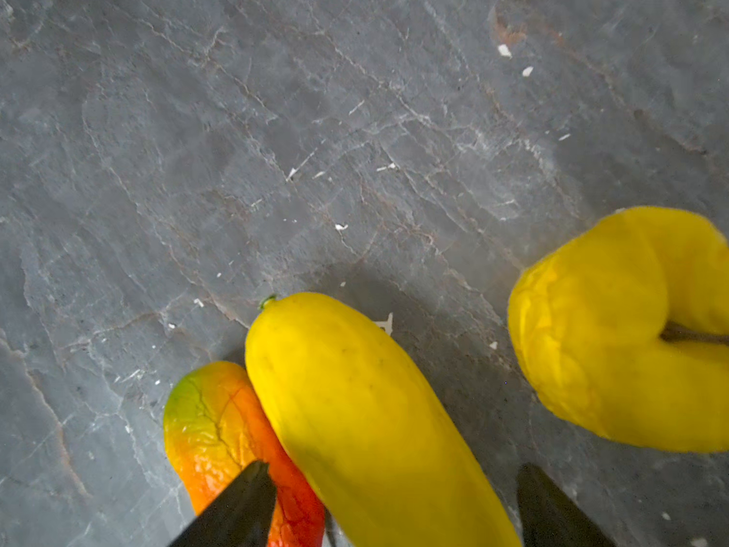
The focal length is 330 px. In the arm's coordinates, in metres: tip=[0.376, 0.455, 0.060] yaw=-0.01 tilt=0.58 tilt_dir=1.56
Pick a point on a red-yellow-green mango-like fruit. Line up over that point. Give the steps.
Red-yellow-green mango-like fruit: pixel (211, 418)
Spot straight below the gripper: (397, 474)
Error right in the picture ≈ -0.063 m
Error up in the picture ≈ 0.011 m
Picture right, in the arm's axes = (cos(yaw), sin(yaw)) = (cos(-0.01), sin(-0.01)) = (1.000, -0.010)
Picture up, in the arm's axes = (-sin(yaw), cos(yaw)) = (0.010, 1.000)
Move = error right × picture right + error up × picture up = -0.063 × (1.000, -0.010) + 0.011 × (0.010, 1.000) = (-0.063, 0.012) m
Goal = tip + move = (0.376, 0.455) + (-0.063, 0.012) = (0.313, 0.467) m
Distance to move = √((-0.063)² + 0.012²) = 0.064 m
Lined up already (within 0.02 m)? 0.064 ≥ 0.02, so no
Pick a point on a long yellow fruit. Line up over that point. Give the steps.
Long yellow fruit: pixel (377, 428)
Spot straight below the gripper: (397, 474)
Error right in the picture ≈ -0.005 m
Error up in the picture ≈ 0.012 m
Picture right, in the arm's axes = (cos(yaw), sin(yaw)) = (cos(-0.01), sin(-0.01)) = (1.000, -0.010)
Picture up, in the arm's axes = (-sin(yaw), cos(yaw)) = (0.010, 1.000)
Move = error right × picture right + error up × picture up = -0.005 × (1.000, -0.010) + 0.012 × (0.010, 1.000) = (-0.005, 0.012) m
Goal = tip + move = (0.376, 0.455) + (-0.005, 0.012) = (0.371, 0.467) m
Distance to move = √((-0.005)² + 0.012²) = 0.013 m
Lined up already (within 0.02 m)? 0.013 < 0.02, so yes
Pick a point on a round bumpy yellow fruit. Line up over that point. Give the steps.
Round bumpy yellow fruit: pixel (643, 328)
Spot straight below the gripper: (397, 474)
Error right in the picture ≈ 0.063 m
Error up in the picture ≈ 0.039 m
Picture right, in the arm's axes = (cos(yaw), sin(yaw)) = (cos(-0.01), sin(-0.01)) = (1.000, -0.010)
Picture up, in the arm's axes = (-sin(yaw), cos(yaw)) = (0.010, 1.000)
Move = error right × picture right + error up × picture up = 0.063 × (1.000, -0.010) + 0.039 × (0.010, 1.000) = (0.063, 0.038) m
Goal = tip + move = (0.376, 0.455) + (0.063, 0.038) = (0.439, 0.493) m
Distance to move = √(0.063² + 0.038²) = 0.074 m
Lined up already (within 0.02 m)? 0.074 ≥ 0.02, so no
